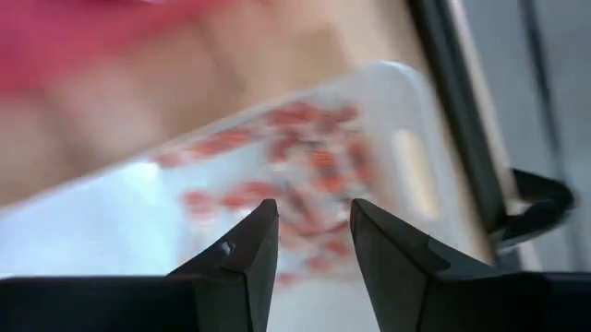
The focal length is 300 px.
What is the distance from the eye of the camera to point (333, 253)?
21.9cm

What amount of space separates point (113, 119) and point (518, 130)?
1565 mm

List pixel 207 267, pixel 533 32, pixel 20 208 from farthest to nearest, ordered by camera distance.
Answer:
1. pixel 533 32
2. pixel 20 208
3. pixel 207 267

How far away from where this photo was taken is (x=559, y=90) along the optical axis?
1307 mm

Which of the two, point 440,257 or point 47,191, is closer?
point 440,257

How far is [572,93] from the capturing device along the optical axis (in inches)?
52.19

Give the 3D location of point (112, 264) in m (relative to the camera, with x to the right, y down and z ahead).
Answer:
(-0.120, 0.067, 0.196)

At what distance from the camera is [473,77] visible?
22.1 centimetres

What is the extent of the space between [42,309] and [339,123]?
18.5cm

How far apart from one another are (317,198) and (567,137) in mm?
1704

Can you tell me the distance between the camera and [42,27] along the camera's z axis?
0.163 m

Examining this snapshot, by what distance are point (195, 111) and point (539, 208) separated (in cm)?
28.1

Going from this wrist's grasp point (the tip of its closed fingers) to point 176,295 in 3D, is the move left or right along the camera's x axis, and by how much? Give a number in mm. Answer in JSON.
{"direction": "left", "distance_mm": 24}

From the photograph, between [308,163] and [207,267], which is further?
[308,163]

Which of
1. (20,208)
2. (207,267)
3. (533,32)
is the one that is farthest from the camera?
(533,32)

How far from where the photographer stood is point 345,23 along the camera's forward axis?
202 millimetres

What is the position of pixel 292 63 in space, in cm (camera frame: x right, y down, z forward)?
(-0.1, -6.7, 19.9)

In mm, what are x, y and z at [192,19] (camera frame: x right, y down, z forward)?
(-62, -87, 181)

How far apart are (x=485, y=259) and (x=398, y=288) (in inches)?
9.17

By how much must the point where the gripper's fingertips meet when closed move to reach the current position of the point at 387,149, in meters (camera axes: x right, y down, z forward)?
(0.045, -0.027, 0.070)

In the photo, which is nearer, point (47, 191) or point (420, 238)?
point (420, 238)

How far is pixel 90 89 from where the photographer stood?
175 mm

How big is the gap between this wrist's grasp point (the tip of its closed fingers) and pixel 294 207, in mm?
100

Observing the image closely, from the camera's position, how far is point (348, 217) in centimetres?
21.9

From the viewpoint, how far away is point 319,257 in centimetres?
21.8

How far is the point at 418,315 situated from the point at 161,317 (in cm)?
5.5

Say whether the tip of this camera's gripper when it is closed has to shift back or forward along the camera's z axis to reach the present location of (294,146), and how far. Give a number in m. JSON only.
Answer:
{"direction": "forward", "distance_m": 0.092}
